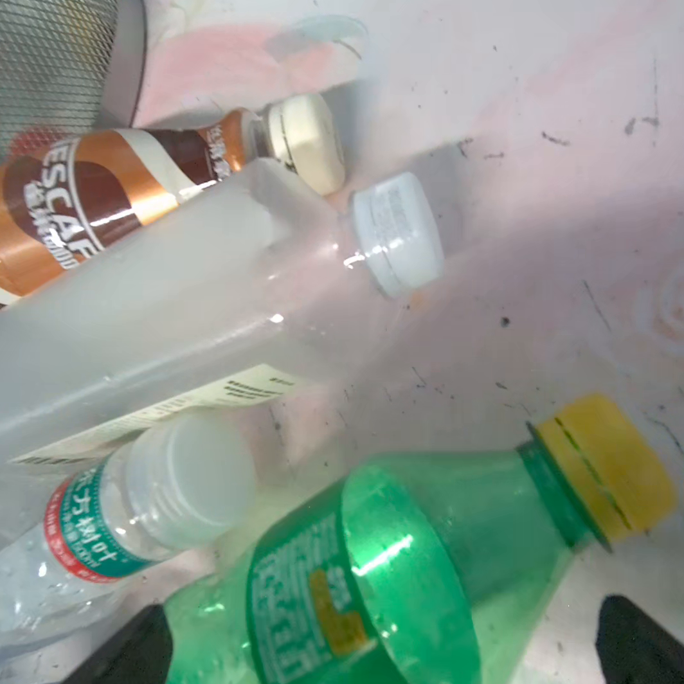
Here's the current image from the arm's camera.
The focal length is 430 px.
For the fingers to point straight at the green bottle at 387,573, how much horizontal and vertical travel is needed in millimetres?
Answer:
right: 3 millimeters and up: 12 millimeters
Could you estimate how far the green bottle at 387,573 is from the camera?
(A) 91 millimeters (B) 268 millimeters (C) 131 millimeters (D) 187 millimeters
Answer:
(A)
